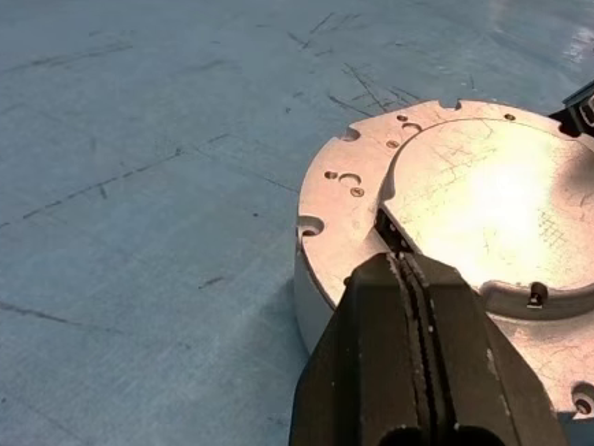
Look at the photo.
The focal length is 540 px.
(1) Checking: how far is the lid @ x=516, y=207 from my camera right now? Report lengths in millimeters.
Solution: 116 millimeters
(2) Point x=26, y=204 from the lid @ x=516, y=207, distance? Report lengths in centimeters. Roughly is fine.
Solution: 14 centimeters
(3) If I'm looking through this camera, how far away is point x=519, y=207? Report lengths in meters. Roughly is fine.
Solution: 0.12 meters
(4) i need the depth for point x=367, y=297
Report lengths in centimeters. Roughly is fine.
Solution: 8 centimeters
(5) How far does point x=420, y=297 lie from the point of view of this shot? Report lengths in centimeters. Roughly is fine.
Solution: 8 centimeters
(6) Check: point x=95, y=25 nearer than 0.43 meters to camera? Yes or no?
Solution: Yes
